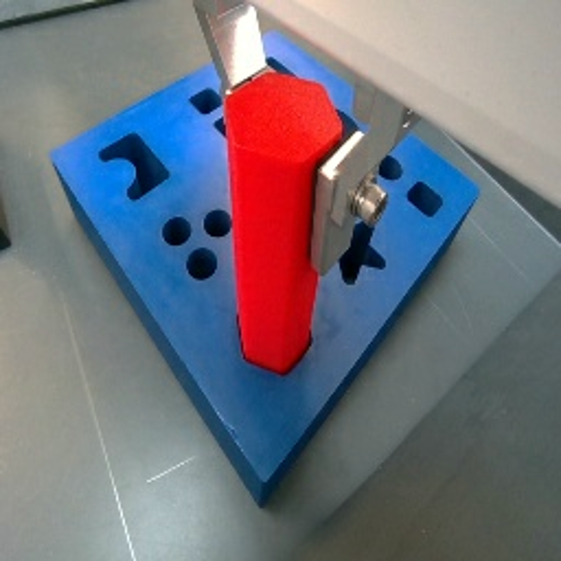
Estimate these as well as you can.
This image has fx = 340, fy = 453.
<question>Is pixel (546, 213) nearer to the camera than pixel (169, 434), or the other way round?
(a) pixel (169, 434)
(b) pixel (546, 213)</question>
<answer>a</answer>
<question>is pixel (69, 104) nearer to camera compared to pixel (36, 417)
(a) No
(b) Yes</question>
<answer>a</answer>
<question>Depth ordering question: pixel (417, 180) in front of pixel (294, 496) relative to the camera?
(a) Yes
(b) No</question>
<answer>b</answer>
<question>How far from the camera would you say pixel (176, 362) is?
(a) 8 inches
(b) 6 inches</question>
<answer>a</answer>
